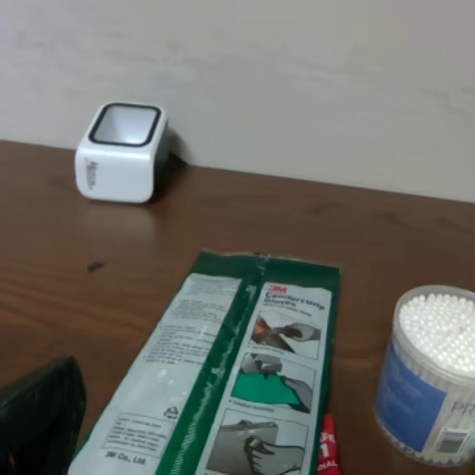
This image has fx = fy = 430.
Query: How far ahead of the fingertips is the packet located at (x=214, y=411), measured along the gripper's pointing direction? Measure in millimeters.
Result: Depth-wise, along the approach, the packet located at (x=214, y=411) lies in front of the fingers by 119 millimeters.
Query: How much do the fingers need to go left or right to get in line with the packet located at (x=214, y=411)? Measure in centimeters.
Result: The lateral shift required before the jaws line up with the packet located at (x=214, y=411) is 4.9 centimeters left.
